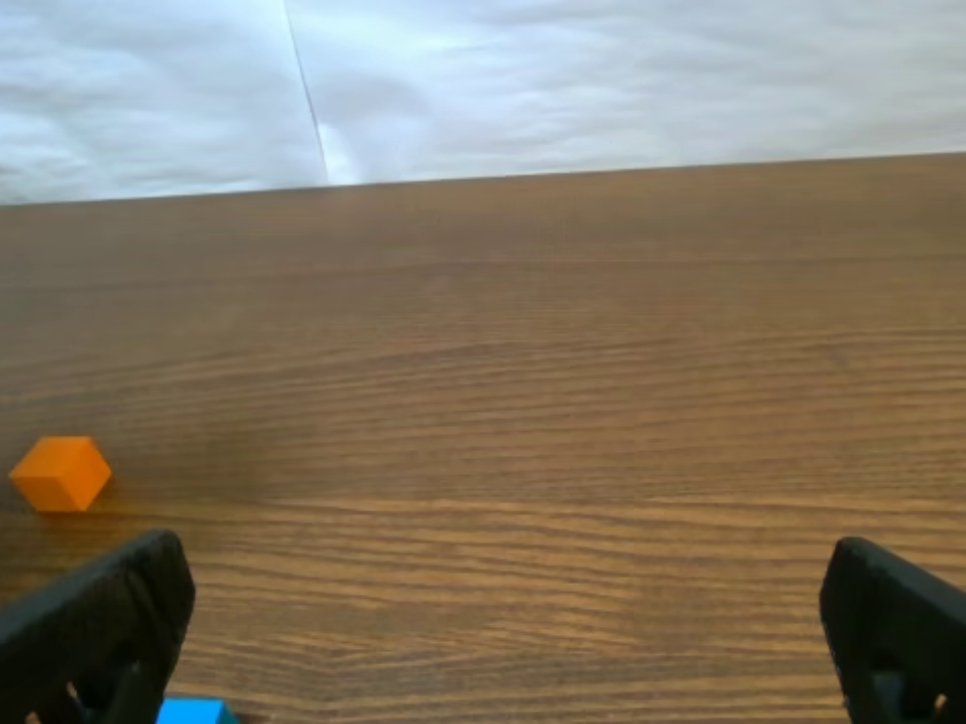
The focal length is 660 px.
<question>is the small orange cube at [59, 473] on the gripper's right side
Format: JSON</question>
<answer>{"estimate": false}</answer>
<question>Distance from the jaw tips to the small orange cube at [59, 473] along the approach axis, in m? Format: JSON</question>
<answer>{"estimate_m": 0.171}</answer>
